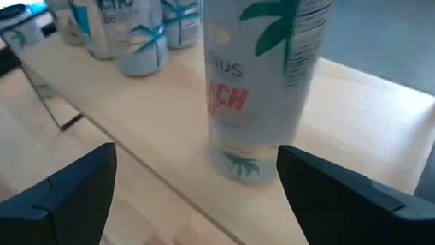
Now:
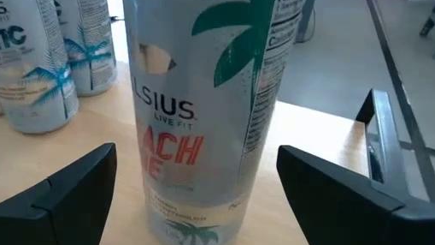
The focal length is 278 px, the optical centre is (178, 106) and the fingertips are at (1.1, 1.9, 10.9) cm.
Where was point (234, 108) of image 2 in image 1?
[271, 72]
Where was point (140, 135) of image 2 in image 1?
[207, 84]
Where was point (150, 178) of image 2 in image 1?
[212, 117]
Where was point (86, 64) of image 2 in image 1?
[177, 22]
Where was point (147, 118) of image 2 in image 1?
[211, 73]
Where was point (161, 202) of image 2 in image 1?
[217, 135]
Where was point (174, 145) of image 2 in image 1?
[228, 94]
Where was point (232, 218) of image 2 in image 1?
[269, 157]
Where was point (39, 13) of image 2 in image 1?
out of view
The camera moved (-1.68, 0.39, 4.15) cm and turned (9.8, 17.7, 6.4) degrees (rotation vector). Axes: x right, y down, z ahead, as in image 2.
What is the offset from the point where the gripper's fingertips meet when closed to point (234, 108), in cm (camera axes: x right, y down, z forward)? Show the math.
Match in image 1: (271, 72)
Lens distortion: small
Corrected for the turn = (271, 72) rotated by (-9.8, -17.7, -6.4) degrees = (180, 116)
Shift in x = 180 - 234 = -54 px
Pixels from centre = 180 - 178 = 2 px
Depth = (focal length × move right - pixels from centre × move ahead) / shift = (278 × (-1.68) - 2 × 4.15) / (-54) = (-467.04 - 8.3) / (-54) = -475.34 / (-54) = 8.8 cm
Right of the camera = (x - centre x) × depth / focal length = (234 - 178) × 8.8 / 278 = 1.8 cm
Down from the camera = (y - centre y) × depth / focal length = (108 - 106) × 8.8 / 278 = 0.1 cm
From the fingertips = (right, down, depth) - fingertips = (1.8, 0.1, 8.8) - (1.1, 1.9, 10.9) = (0.7, -1.8, -2.1) cm
Between the fingers? no
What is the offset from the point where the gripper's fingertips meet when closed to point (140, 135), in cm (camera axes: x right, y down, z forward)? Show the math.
Match in image 1: (207, 84)
Lens distortion: small
Corrected for the turn = (207, 84) rotated by (-9.8, -17.7, -6.4) degrees = (120, 134)
Shift in x = 120 - 140 = -20 px
Pixels from centre = 120 - 178 = -58 px
Depth = (focal length × move right - pixels from centre × move ahead) / shift = (278 × (-1.68) - (-58) × 4.15) / (-20) = (-467.04 - (-240.7)) / (-20) = -226.34 / (-20) = 11.3 cm
Right of the camera = (x - centre x) × depth / focal length = (140 - 178) × 11.3 / 278 = -1.5 cm
Down from the camera = (y - centre y) × depth / focal length = (135 - 106) × 11.3 / 278 = 1.2 cm
From the fingertips = (right, down, depth) - fingertips = (-1.5, 1.2, 11.3) - (1.1, 1.9, 10.9) = (-2.6, -0.7, 0.4) cm
Between the fingers? maybe
